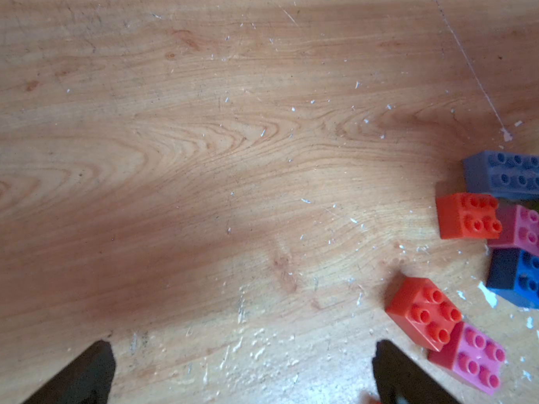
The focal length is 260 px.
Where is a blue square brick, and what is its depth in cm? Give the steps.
Pixel: (520, 278)
Edges: (518, 306), (528, 253)
Apparent size = sqrt((528 - 518)^2 + (306 - 253)^2) = 54 px
True size: about 3.7 cm
Distance = focal length * true size / apparent size = 260 * 3.7 / 54 = 17.8 cm
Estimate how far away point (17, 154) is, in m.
0.168
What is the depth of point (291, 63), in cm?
21.8
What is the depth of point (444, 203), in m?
0.207
